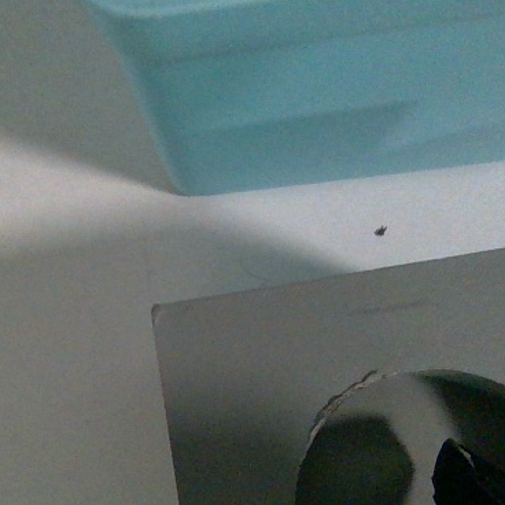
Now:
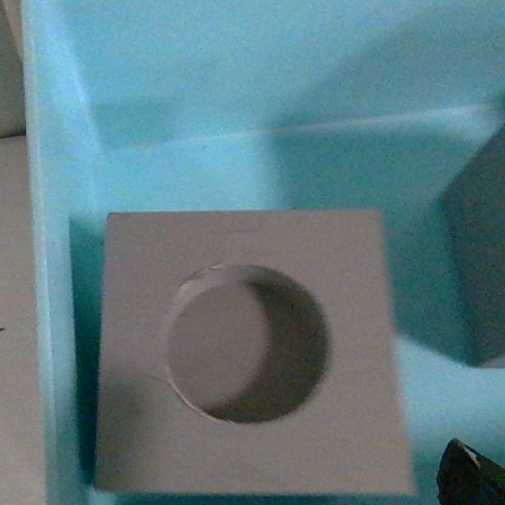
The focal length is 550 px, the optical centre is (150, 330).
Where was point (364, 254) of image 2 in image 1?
out of view
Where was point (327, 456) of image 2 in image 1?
out of view
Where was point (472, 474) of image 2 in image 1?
on the gripper
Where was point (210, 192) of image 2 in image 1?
out of view
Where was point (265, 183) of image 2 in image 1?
out of view
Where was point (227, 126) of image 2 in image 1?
out of view
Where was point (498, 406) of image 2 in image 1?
out of view
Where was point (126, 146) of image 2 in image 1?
out of view
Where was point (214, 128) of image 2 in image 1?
out of view
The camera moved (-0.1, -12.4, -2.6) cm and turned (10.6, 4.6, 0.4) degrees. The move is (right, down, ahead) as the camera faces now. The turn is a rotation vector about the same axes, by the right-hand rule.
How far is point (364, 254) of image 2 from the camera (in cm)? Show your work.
Same point in image 1: out of view, so can't triangulate
Depth by eye ~ 17.3 cm
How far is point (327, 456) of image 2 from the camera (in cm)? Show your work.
Same point in image 1: out of view, so can't triangulate
Depth by eye ~ 15.3 cm
